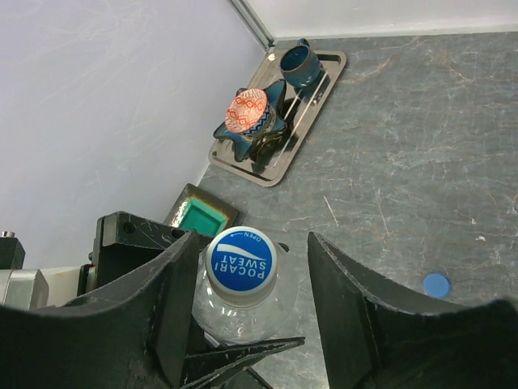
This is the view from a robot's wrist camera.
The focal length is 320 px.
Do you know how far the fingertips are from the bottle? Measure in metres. ~0.026 m.
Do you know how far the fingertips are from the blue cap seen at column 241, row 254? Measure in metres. ~0.020 m.
